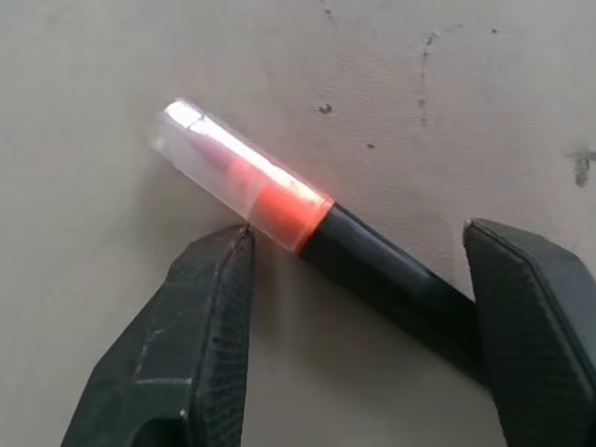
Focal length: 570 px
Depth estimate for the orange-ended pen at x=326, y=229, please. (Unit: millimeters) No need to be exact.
Relative to the camera, the orange-ended pen at x=326, y=229 sits at a depth of 97 mm.
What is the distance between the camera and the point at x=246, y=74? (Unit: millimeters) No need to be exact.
From where the picture was taken, the point at x=246, y=74 is about 110 mm away.
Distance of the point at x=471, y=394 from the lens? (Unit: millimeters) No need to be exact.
The distance from the camera to the point at x=471, y=394 is 99 mm.
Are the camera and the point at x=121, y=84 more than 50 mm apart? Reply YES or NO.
YES
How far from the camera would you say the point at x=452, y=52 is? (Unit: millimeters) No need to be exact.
The estimated depth of the point at x=452, y=52 from the camera is 111 mm.
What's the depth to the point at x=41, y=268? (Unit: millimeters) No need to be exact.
The camera is separated from the point at x=41, y=268 by 102 mm.
